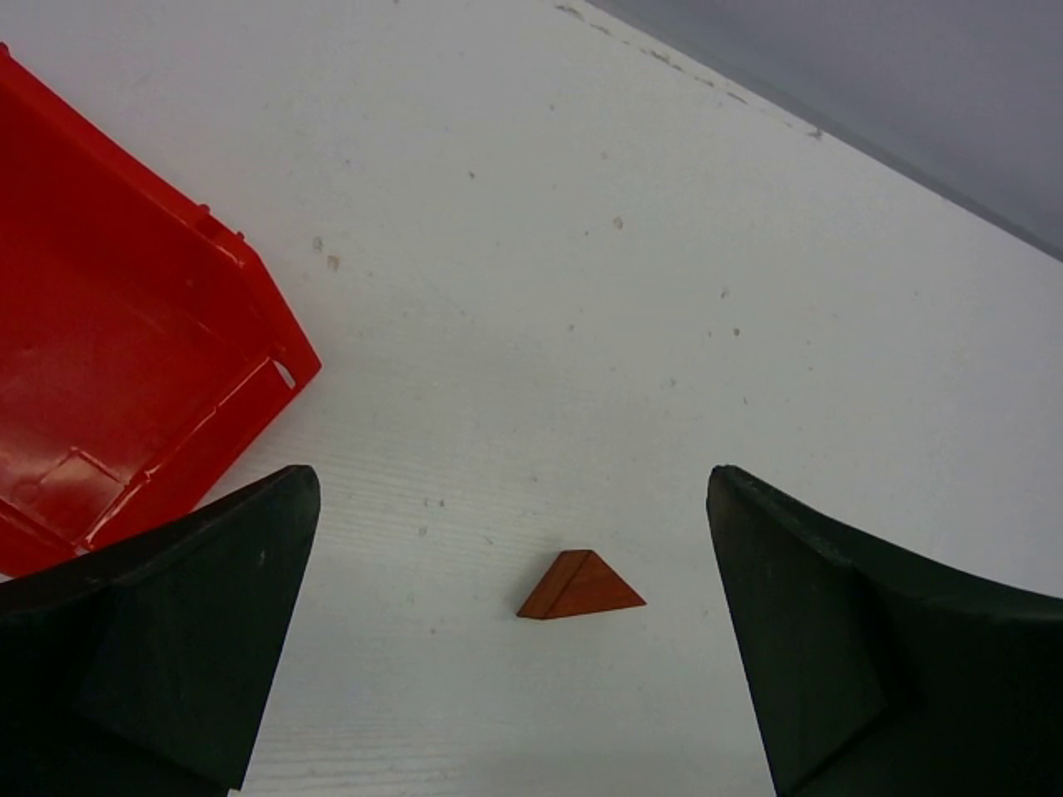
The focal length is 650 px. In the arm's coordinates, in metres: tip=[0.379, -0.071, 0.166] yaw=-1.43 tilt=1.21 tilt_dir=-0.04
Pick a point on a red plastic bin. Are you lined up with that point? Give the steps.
Red plastic bin: pixel (117, 382)
Spot straight below the gripper: (355, 566)
Gap right in the image ~ -0.105 m
Gap up in the image ~ 0.067 m
Image right, in the arm's axes = (cos(yaw), sin(yaw)) = (cos(-1.43), sin(-1.43)) = (0.140, -0.990)
Image up, in the arm's axes = (-sin(yaw), cos(yaw)) = (0.990, 0.140)
Move = gap right * image right + gap up * image up = -0.105 * (0.140, -0.990) + 0.067 * (0.990, 0.140) = (0.052, 0.113) m
Goal = tip + move = (0.379, -0.071) + (0.052, 0.113) = (0.431, 0.042) m
Distance to move = sqrt(0.052**2 + 0.113**2) = 0.124 m
Lined up (within 0.02 m)? 0.124 >= 0.02, so no
